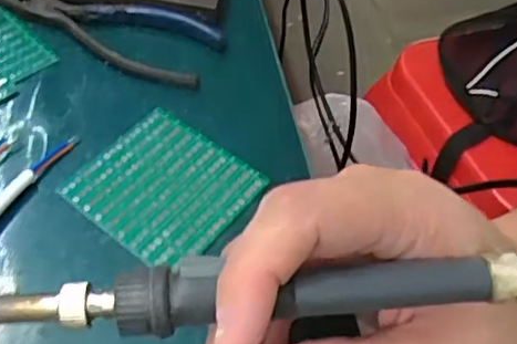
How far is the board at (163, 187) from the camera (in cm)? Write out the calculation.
Opposite edges: (113, 143), (220, 236)
Actual size ≈ 6.4 cm
Size in the image = √((220 - 113)² + (236 - 143)²) = 142 px
Focal length ≈ 640 px
Distance from the camera = focal length · actual size / size in the image = 640 · 6.4 / 142 = 28.8 cm
